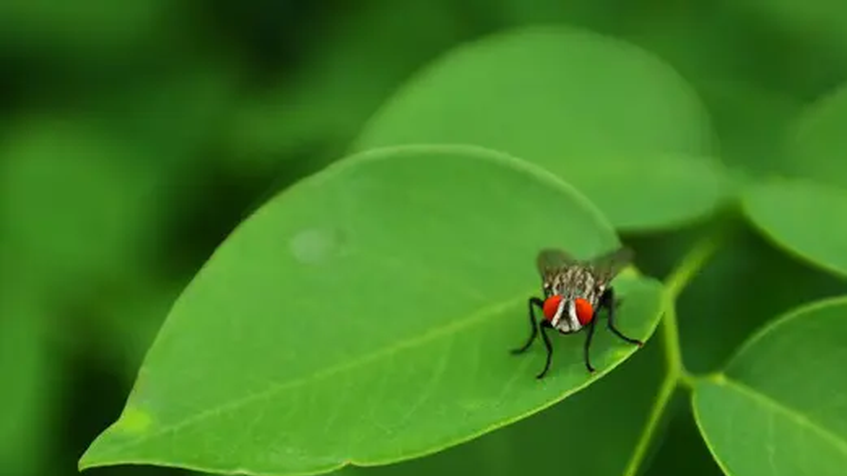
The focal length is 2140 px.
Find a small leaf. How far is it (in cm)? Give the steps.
Location: (369, 322)
Opposite edges: (82, 463), (603, 225)
Apparent span = √((603 - 82)² + (463 - 225)²) = 573 px
True span ≈ 3.5 cm
Depth = focal length · true span / apparent span = 2140 · 3.5 / 573 = 13.1 cm
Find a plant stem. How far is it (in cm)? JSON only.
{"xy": [665, 385], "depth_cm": 13.3}
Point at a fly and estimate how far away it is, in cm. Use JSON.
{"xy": [574, 298], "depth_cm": 13.2}
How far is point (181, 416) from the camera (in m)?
0.122
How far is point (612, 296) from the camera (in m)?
0.136
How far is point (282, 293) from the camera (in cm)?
13.0
